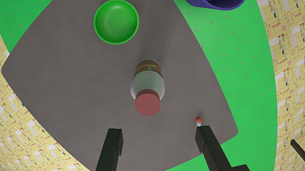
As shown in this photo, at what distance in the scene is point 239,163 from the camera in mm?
444

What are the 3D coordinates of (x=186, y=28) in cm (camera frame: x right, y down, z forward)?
(6.3, -10.7, 28.3)

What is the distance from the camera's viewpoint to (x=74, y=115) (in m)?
0.352

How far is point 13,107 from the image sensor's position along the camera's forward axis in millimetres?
1156

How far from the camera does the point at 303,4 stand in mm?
825

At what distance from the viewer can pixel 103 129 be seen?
0.368 metres

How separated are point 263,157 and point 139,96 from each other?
0.551 m

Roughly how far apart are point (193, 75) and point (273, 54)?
3.739 feet

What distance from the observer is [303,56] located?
1.011 metres

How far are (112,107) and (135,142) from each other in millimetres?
113

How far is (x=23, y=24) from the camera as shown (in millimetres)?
263

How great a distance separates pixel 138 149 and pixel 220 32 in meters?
0.339

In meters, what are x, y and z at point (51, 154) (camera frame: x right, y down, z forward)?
(-1.084, 0.741, 1.383)

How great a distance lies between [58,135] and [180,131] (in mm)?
331

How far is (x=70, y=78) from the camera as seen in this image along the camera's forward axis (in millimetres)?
316

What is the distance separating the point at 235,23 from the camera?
278 millimetres

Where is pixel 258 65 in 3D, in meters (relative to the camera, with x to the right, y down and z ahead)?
(0.244, -0.047, 0.313)
